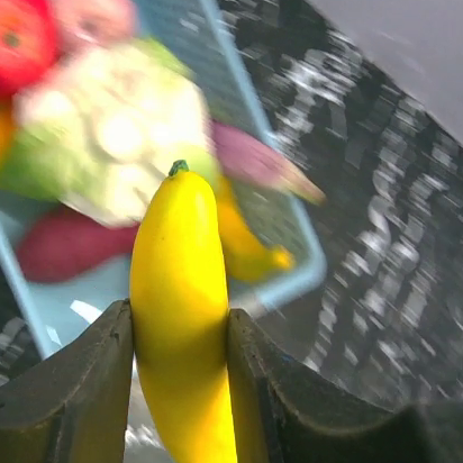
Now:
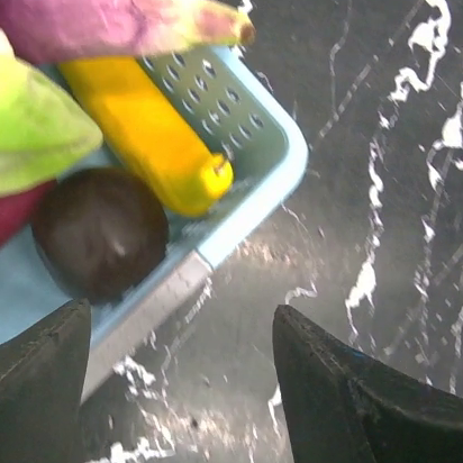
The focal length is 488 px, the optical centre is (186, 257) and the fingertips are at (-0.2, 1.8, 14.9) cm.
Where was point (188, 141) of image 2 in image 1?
[252, 241]
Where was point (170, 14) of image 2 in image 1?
[284, 172]
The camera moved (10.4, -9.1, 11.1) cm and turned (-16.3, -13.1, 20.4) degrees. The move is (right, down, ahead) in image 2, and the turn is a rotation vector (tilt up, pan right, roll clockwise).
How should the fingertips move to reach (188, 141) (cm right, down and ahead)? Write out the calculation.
In image 1: (252, 241)
Lens distortion: small
Corrected for the turn = (252, 241) rotated by (16.3, 13.1, -20.4) degrees = (340, 47)
Parallax in x = 340 - 188 = 152 px
Pixels from centre = 340 - 186 = 154 px
Depth = (focal length × move right - pixels from centre × move ahead) / parallax = (488 × 10.4 - 154 × 11.1) / 152 = (5075.2 - 1709.4) / 152 = 3365.8 / 152 = 22.1 cm
Right of the camera = (x - centre x) × depth / focal length = (188 - 186) × 22.1 / 488 = 0.1 cm
Down from the camera = (y - centre y) × depth / focal length = (141 - 257) × 22.1 / 488 = -5.3 cm
From the fingertips = (right, down, depth) - fingertips = (0.1, -5.3, 22.1) - (-0.2, 1.8, 14.9) = (0.3, -7.1, 7.2) cm
If I closed now, would that point be between the fingertips? no
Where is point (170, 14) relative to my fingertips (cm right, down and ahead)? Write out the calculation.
In image 1: (284, 172)
Lens distortion: small
Corrected for the turn = (284, 172) rotated by (16.3, 13.1, -20.4) degrees = (353, -51)
Parallax in x = 353 - 170 = 183 px
Pixels from centre = 353 - 186 = 167 px
Depth = (focal length × move right - pixels from centre × move ahead) / parallax = (488 × 10.4 - 167 × 11.1) / 183 = (5075.2 - 1853.7) / 183 = 3221.5 / 183 = 17.6 cm
Right of the camera = (x - centre x) × depth / focal length = (170 - 186) × 17.6 / 488 = -0.6 cm
Down from the camera = (y - centre y) × depth / focal length = (14 - 257) × 17.6 / 488 = -8.8 cm
From the fingertips = (right, down, depth) - fingertips = (-0.6, -8.8, 17.6) - (-0.2, 1.8, 14.9) = (-0.4, -10.6, 2.7) cm
If I closed now, would that point be between the fingertips? no
